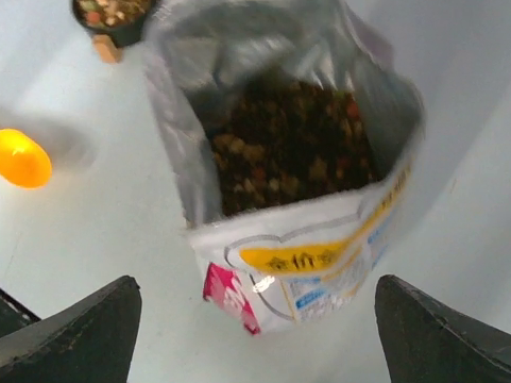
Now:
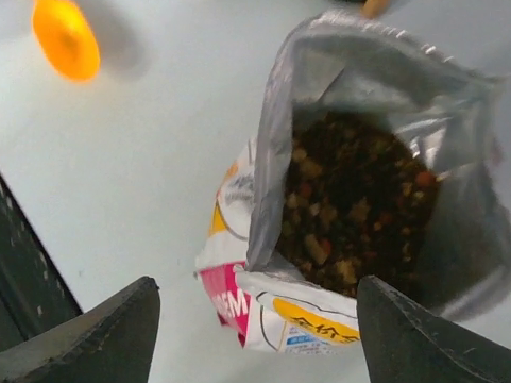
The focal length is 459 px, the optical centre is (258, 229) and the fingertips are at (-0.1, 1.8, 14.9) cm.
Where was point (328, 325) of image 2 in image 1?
[299, 252]
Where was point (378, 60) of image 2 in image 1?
[237, 19]
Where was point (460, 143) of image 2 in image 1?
[342, 49]
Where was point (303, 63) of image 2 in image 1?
[177, 53]
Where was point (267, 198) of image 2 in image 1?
[189, 167]
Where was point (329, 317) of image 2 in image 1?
[293, 243]
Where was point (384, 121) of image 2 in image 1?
[282, 74]
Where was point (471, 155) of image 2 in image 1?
[353, 52]
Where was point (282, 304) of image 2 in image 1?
[248, 255]
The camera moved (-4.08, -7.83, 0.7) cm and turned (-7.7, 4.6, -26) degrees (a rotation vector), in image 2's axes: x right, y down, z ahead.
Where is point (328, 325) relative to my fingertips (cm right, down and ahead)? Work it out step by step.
Same point in image 1: (299, 252)
Lens distortion: small
Corrected for the turn = (299, 252) rotated by (7.7, -4.6, 26) degrees = (263, 200)
Shift in y = 200 - 325 = -125 px
Pixels from centre = 200 - 229 = -29 px
Depth = (focal length * move down - pixels from centre * move ahead) / shift = (459 * (-7.83) - (-29) * 0.7) / (-125) = (-3593.97 - (-20.3)) / (-125) = -3573.67 / (-125) = 28.6 cm
Right of the camera = (x - centre x) * depth / focal length = (328 - 258) * 28.6 / 459 = 4.4 cm
Down from the camera = (y - centre y) * depth / focal length = (325 - 229) * 28.6 / 459 = 6.0 cm
Offset = (right, down, depth) - fingertips = (4.4, 6.0, 28.6) - (-0.1, 1.8, 14.9) = (4.5, 4.2, 13.7) cm
Would the fingertips close on that exact spot? no
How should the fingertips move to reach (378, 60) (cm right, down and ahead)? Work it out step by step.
Same point in image 1: (237, 19)
Lens distortion: small
Corrected for the turn = (237, 19) rotated by (7.7, -4.6, 26) degrees = (314, -54)
Shift in y = -54 - 60 = -114 px
Pixels from centre = -54 - 229 = -283 px
Depth = (focal length * move down - pixels from centre * move ahead) / shift = (459 * (-7.83) - (-283) * 0.7) / (-114) = (-3593.97 - (-198.1)) / (-114) = -3395.87 / (-114) = 29.8 cm
Right of the camera ≈ 7.9 cm
Down from the camera ≈ -11.0 cm
Offset = (right, down, depth) - fingertips = (7.9, -11.0, 29.8) - (-0.1, 1.8, 14.9) = (8.0, -12.8, 14.9) cm
Would the fingertips close on that exact spot? no
